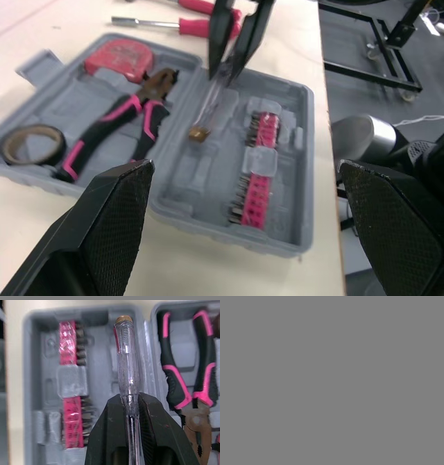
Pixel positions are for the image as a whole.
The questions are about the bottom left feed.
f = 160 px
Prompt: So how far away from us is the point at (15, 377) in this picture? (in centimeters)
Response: Depth: 17.3 centimeters.

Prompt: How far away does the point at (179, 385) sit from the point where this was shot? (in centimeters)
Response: Maybe 14.6 centimeters.

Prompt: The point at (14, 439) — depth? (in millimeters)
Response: I'd say 163 millimeters.

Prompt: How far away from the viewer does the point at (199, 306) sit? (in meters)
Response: I'd say 0.160 meters.

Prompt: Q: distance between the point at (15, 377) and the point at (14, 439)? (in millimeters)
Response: They're about 64 millimeters apart.

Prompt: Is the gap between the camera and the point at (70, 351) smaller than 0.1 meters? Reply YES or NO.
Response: NO

